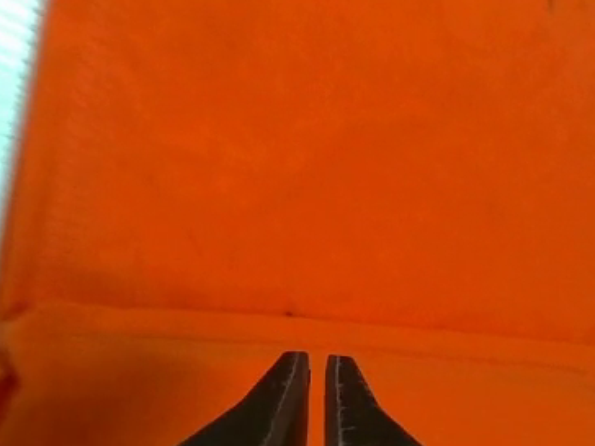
depth of pixel (450, 348)
Answer:
The range from the camera to pixel (450, 348) is 261mm.
Along the viewing direction, how far away is pixel (532, 441)?
Answer:
The estimated depth of pixel (532, 441) from the camera is 300mm.
How far does pixel (394, 165) lie from the point of view of this shot?
Answer:
The depth of pixel (394, 165) is 235mm.
By how much does the camera's distance to pixel (594, 262) exceed its distance to pixel (273, 254)?
Answer:
The depth gap between pixel (273, 254) and the farther pixel (594, 262) is 95mm.
Using depth, how far is pixel (290, 146) from pixel (594, 262)?
Answer:
In the real scene, pixel (290, 146) and pixel (594, 262) are separated by 182mm, point to point.
Find which of pixel (486, 172) and pixel (290, 146) lies farther from the camera.
Answer:
Between pixel (290, 146) and pixel (486, 172), the one that lies farther from the camera is pixel (486, 172).
